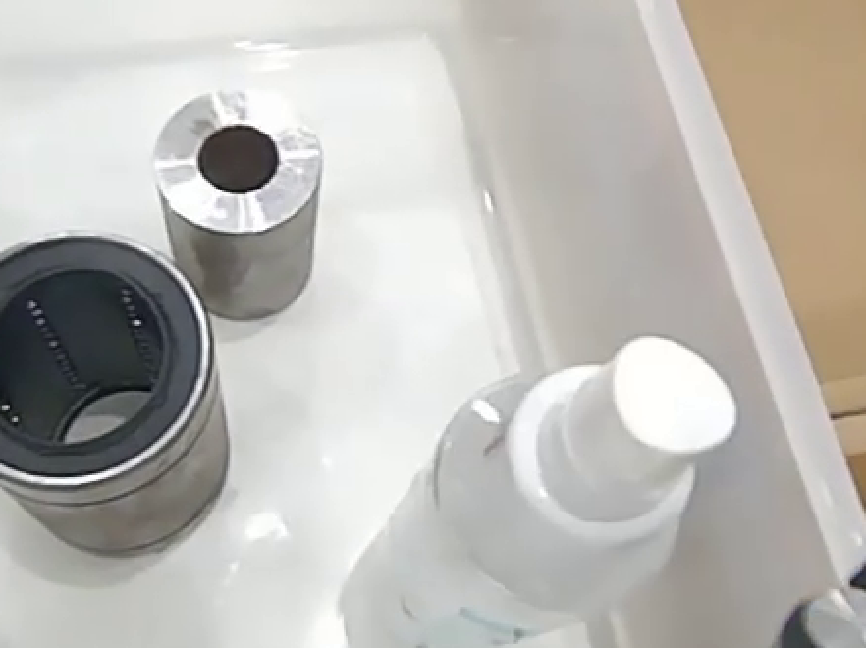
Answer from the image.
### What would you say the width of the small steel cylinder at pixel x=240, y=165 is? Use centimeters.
3.5 cm.

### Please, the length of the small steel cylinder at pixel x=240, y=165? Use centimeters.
5.7 cm.

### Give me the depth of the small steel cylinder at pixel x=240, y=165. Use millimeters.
213 mm.

